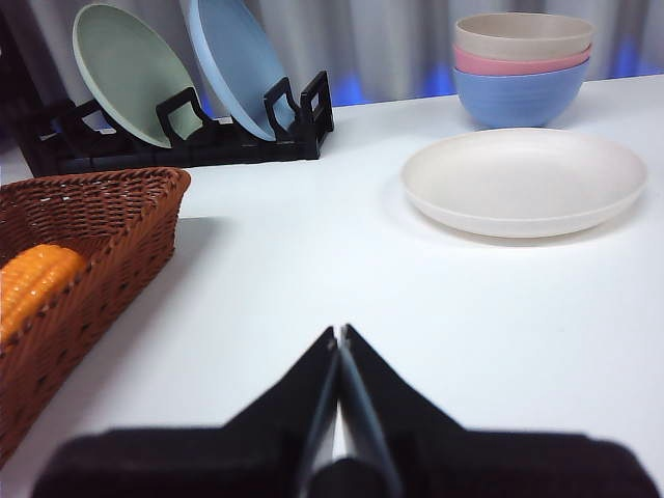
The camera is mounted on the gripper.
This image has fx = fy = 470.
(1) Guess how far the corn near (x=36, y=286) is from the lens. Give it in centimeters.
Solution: Around 27.6 centimeters.
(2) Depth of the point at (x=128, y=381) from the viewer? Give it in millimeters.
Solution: Approximately 292 millimeters.
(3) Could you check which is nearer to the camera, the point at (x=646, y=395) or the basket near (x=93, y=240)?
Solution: The point at (x=646, y=395) is nearer the lens.
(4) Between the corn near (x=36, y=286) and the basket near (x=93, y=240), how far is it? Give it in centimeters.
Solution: 17.0 centimeters or so.
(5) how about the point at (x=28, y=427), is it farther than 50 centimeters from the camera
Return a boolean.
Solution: false
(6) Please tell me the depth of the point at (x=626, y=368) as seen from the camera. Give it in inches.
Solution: 9.9 inches.
